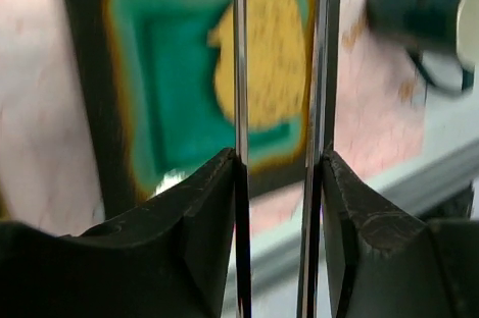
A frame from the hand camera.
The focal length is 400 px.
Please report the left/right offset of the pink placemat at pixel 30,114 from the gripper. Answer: Left: 16.1 centimetres.
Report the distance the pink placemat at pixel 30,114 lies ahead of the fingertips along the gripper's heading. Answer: 7.5 centimetres.
